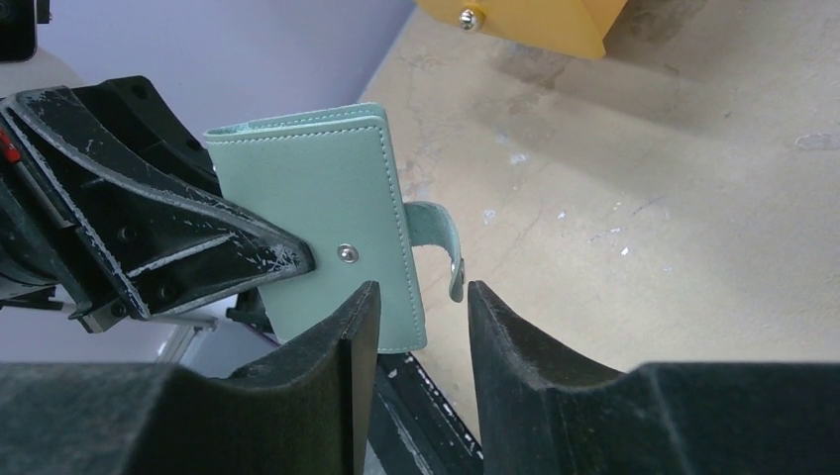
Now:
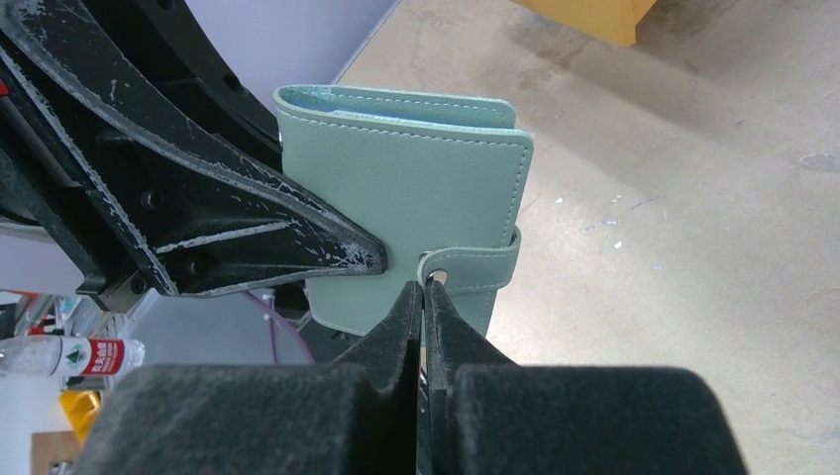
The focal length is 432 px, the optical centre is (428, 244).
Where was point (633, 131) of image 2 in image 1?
[624, 138]
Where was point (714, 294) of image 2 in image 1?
[730, 289]
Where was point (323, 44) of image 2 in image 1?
[325, 99]
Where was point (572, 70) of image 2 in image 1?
[557, 90]
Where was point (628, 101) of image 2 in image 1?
[615, 110]
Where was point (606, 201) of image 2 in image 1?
[607, 209]
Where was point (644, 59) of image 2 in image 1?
[625, 69]
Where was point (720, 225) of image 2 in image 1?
[724, 218]
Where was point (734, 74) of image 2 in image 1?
[714, 70]
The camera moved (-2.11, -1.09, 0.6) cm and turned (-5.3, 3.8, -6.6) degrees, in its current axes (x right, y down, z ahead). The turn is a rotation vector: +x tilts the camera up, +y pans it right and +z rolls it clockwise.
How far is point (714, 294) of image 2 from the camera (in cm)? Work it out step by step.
In image 1: (730, 289)
Lens distortion: small
Corrected for the turn = (730, 289) rotated by (5.3, -3.8, 6.6) degrees = (682, 279)
Shift in x = 682 - 714 = -32 px
Pixels from centre = 682 - 428 = 254 px
Depth = (focal length * move right - pixels from centre * move ahead) / shift = (432 * (-2.11) - 254 * 0.6) / (-32) = (-911.52 - 152.4) / (-32) = -1063.92 / (-32) = 33.2 cm
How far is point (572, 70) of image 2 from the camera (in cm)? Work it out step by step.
In image 1: (557, 90)
Lens distortion: small
Corrected for the turn = (557, 90) rotated by (5.3, -3.8, 6.6) degrees = (550, 62)
Shift in x = 550 - 572 = -22 px
Pixels from centre = 550 - 428 = 122 px
Depth = (focal length * move right - pixels from centre * move ahead) / shift = (432 * (-2.11) - 122 * 0.6) / (-22) = (-911.52 - 73.2) / (-22) = -984.72 / (-22) = 44.8 cm
